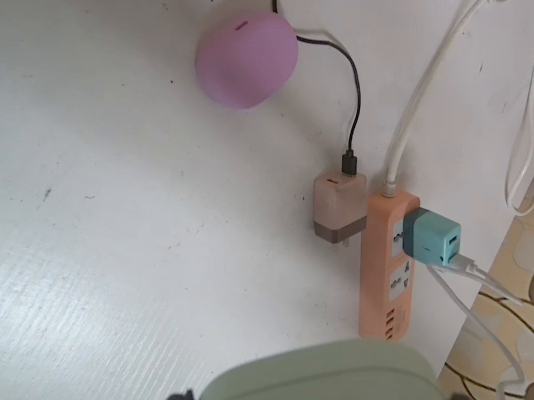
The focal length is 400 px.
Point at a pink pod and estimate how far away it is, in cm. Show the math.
Location: (248, 54)
Endpoints: (203, 89), (292, 29)
Apparent size = sqrt((292 - 203)^2 + (89 - 29)^2) = 107 px
Real size ≈ 5.9 cm
Depth = focal length * real size / apparent size = 400 * 5.9 / 107 = 22.1 cm
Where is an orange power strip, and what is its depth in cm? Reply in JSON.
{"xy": [386, 265], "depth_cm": 36.2}
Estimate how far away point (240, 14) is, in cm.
22.6
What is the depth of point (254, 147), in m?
0.260
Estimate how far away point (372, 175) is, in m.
0.357
